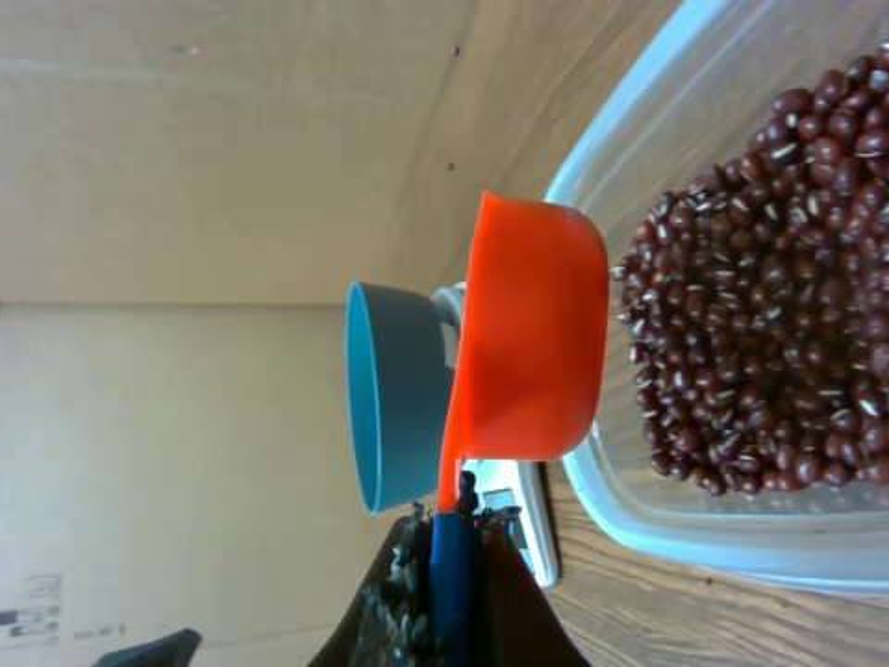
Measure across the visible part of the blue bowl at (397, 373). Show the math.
Actual span ~ 13.9 cm
Edges: (395, 289), (406, 500)
Span in pixels = sqrt((406 - 395)**2 + (500 - 289)**2) = 211 px
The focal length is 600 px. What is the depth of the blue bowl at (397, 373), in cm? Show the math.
Distance from the camera = focal length * actual span / span in pixels = 600 * 13.9 / 211 = 39.5 cm
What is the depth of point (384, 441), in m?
0.361
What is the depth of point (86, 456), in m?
1.053
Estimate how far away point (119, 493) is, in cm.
105.9
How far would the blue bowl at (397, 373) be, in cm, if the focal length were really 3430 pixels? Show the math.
Distance from the camera = focal length * actual span / span in pixels = 3430 * 13.9 / 211 = 226.0 cm
